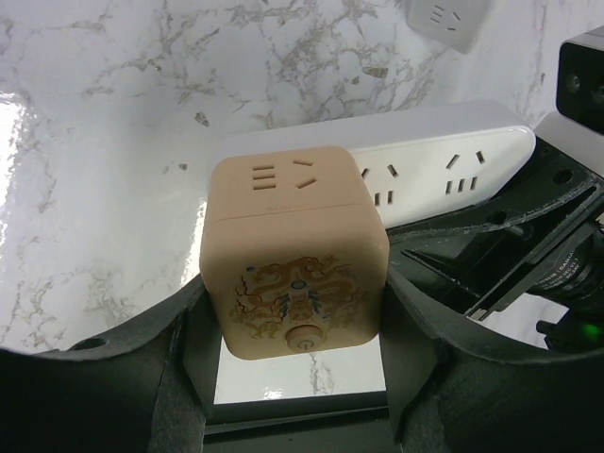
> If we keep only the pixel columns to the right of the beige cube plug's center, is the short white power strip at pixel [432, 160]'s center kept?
Yes.
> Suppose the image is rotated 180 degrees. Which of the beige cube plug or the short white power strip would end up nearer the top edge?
The beige cube plug.
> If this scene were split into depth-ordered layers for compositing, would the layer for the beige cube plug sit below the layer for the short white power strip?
No.
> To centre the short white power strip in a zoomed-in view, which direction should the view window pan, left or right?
Right.
